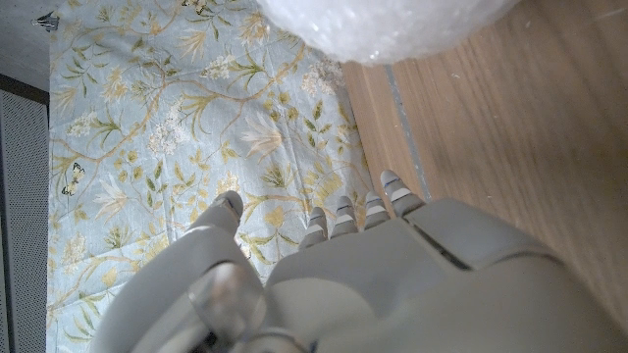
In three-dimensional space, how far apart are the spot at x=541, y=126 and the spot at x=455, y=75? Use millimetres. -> It's about 68 millimetres.
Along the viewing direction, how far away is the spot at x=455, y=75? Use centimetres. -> 16.1 centimetres from the camera.
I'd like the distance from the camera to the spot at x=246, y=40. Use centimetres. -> 60.1 centimetres or so.
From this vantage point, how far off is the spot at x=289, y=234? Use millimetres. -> 462 millimetres, roughly.
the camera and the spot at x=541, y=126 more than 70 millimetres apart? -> yes
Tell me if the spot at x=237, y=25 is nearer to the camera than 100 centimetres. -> yes
